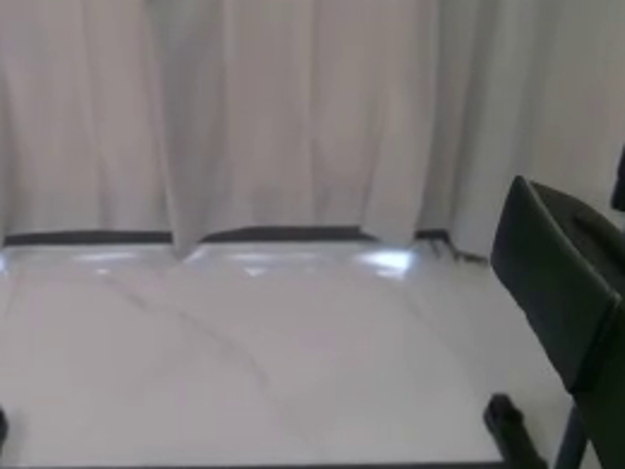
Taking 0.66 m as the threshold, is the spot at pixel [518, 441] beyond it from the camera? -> Yes
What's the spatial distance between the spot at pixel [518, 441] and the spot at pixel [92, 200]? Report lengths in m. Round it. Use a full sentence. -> The distance of the spot at pixel [518, 441] from the spot at pixel [92, 200] is about 0.9 m.
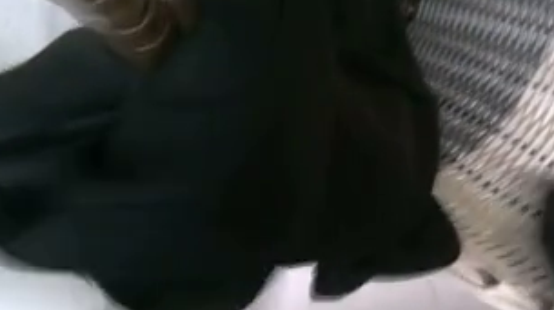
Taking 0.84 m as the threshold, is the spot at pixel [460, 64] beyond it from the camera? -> No
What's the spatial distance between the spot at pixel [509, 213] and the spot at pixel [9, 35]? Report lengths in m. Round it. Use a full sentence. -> The distance of the spot at pixel [509, 213] from the spot at pixel [9, 35] is about 0.5 m.
